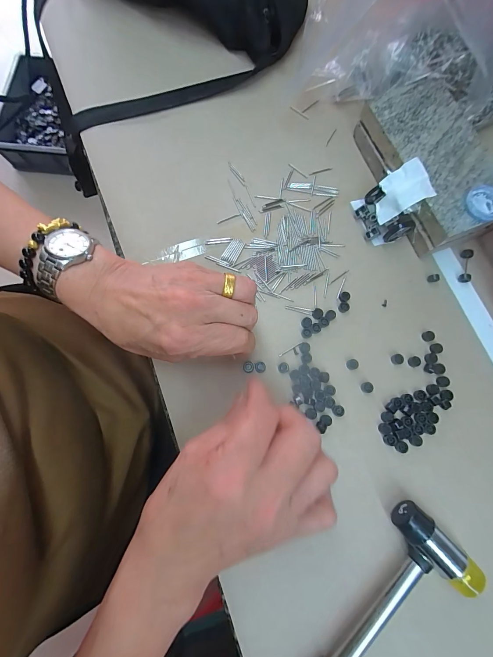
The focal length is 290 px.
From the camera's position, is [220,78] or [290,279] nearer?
[290,279]

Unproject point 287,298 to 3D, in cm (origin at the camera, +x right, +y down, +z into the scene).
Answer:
(3.8, -2.7, 26.9)

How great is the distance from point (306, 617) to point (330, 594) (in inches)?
0.99

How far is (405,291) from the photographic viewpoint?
0.890 feet

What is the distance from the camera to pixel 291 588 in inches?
8.79

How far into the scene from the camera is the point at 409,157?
0.258 m

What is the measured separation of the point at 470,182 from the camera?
25.2 cm

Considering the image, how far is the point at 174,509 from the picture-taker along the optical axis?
0.158 metres

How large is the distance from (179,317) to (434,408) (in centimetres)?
21.8

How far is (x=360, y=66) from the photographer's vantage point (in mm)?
305

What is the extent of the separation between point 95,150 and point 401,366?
36.6 cm

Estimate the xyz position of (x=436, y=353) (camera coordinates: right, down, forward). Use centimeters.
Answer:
(16.5, 2.2, 25.5)

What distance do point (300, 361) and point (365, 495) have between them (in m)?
0.116

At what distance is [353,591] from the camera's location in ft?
0.698

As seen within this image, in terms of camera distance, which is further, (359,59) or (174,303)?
(359,59)

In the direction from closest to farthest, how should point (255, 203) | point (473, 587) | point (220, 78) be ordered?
point (473, 587) < point (255, 203) < point (220, 78)

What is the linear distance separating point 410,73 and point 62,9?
40.0 centimetres

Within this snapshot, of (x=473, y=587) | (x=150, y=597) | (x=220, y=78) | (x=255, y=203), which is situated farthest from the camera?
(x=220, y=78)

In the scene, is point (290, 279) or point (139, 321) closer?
point (139, 321)

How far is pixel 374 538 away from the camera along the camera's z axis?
223 mm

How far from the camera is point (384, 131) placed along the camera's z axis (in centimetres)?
26.4

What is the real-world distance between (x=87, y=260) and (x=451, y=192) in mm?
300

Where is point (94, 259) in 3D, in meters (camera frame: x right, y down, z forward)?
(-0.111, -0.050, 0.215)
